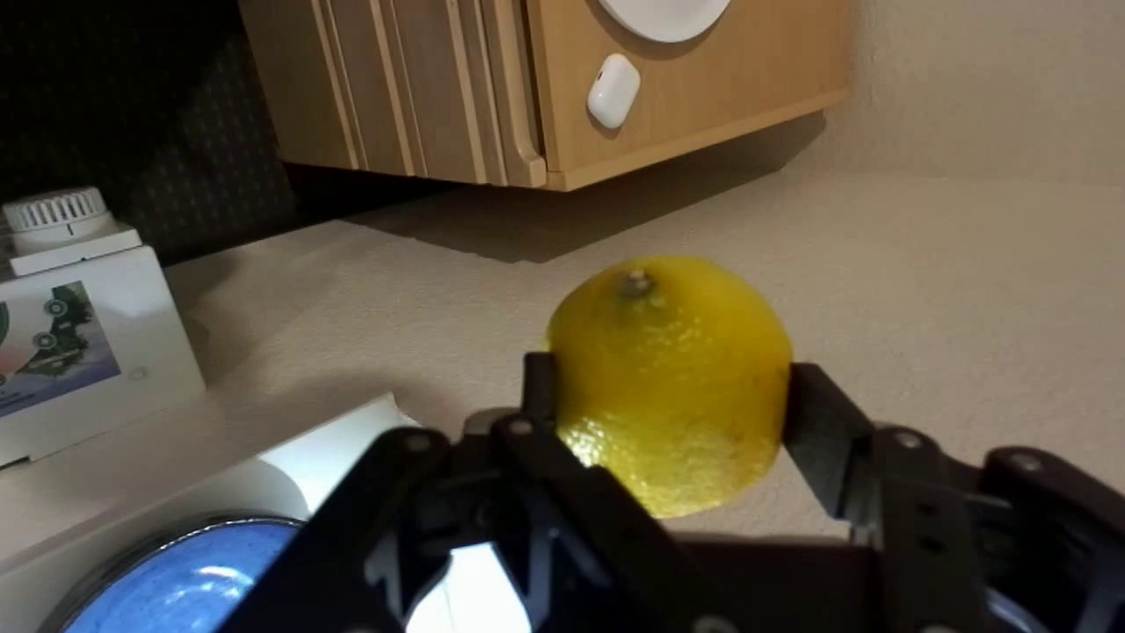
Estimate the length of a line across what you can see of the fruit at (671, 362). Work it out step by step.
Real span ≈ 6.3 cm
Endpoints: (658, 256), (691, 513)
Apparent span = √((691 − 658)² + (513 − 256)²) = 259 px
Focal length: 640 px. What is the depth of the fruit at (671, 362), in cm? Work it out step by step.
Depth = focal length × real span / apparent span = 640 × 6.3 / 259 = 15.6 cm
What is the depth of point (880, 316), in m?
0.548
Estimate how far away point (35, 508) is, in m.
0.408
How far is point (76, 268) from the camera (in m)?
0.449
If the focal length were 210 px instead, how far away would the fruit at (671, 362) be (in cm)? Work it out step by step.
Depth = focal length × real span / apparent span = 210 × 6.3 / 259 = 5.1 cm
